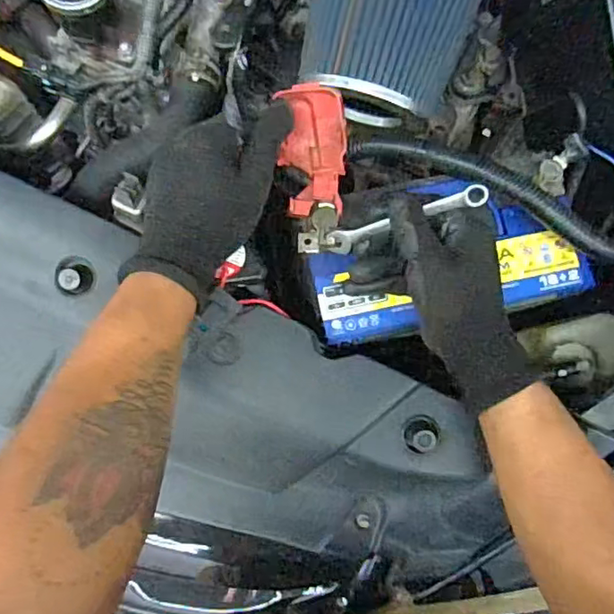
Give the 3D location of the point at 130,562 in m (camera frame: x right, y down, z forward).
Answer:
(-0.088, 0.127, 0.286)

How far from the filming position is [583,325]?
0.50 meters

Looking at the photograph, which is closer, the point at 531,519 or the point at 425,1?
the point at 531,519

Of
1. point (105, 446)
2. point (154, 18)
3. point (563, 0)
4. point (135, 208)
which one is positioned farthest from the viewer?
point (563, 0)

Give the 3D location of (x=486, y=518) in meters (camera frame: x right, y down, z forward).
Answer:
(0.138, 0.163, 0.443)

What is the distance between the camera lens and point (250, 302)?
0.42 meters

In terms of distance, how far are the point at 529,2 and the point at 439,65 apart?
0.16 meters

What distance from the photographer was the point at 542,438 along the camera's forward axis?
35.8cm

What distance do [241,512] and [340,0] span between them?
428mm

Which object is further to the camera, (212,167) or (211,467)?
(211,467)

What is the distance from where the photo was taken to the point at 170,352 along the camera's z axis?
13.64 inches

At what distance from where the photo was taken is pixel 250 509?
47.8 centimetres

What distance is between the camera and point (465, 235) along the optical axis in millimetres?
410

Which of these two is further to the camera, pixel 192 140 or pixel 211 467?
pixel 211 467

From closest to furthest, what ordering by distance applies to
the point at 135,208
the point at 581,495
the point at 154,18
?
the point at 581,495 < the point at 135,208 < the point at 154,18

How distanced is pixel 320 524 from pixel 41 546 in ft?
0.87

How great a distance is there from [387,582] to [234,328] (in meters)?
0.25

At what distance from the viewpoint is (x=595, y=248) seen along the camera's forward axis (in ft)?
1.44

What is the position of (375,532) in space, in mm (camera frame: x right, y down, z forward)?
(56, 186, 473)

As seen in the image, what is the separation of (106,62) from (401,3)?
28.1cm

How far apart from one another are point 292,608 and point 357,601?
0.180 feet

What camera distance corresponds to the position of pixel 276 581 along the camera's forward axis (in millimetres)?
485

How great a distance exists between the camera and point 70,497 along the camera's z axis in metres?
0.28
